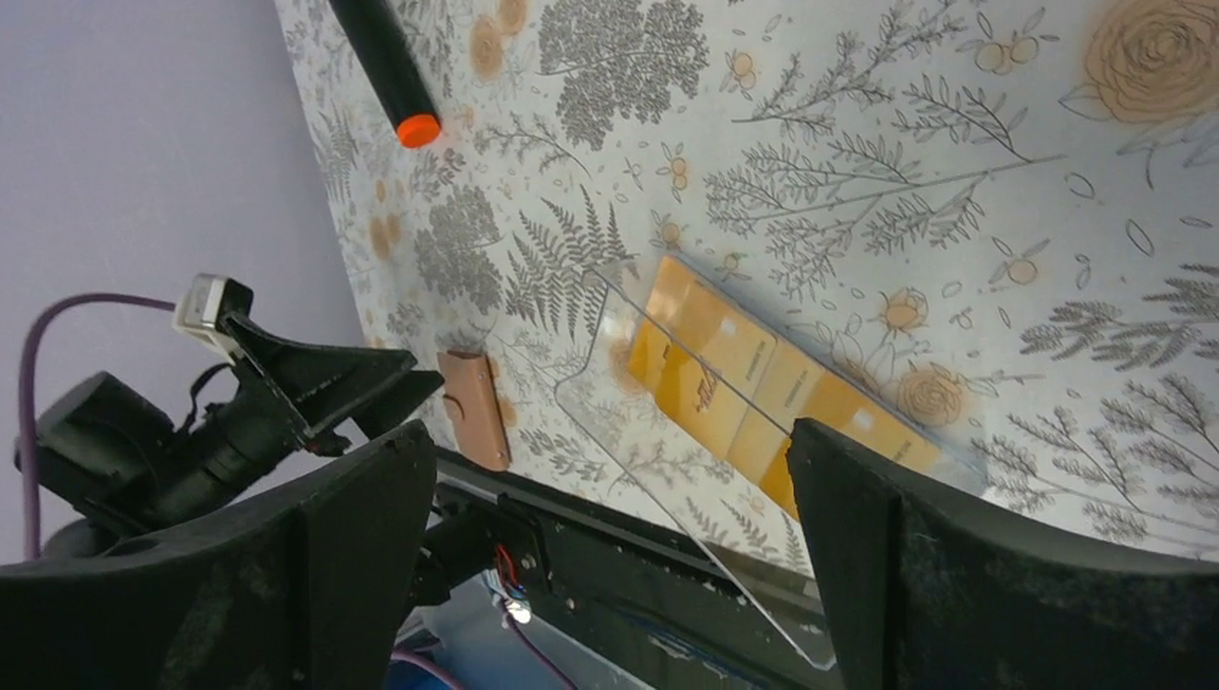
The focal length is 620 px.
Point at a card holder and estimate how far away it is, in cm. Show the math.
Location: (472, 406)
Edges: (459, 353), (486, 468)
Size in pixels = √((486 − 459)² + (468 − 353)²) = 118 px
True size ≈ 11.0 cm
Depth = focal length × true size ÷ size in pixels = 620 × 11.0 ÷ 118 = 57.8 cm
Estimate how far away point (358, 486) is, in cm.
10.4
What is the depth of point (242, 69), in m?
0.722
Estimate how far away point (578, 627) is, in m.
0.548
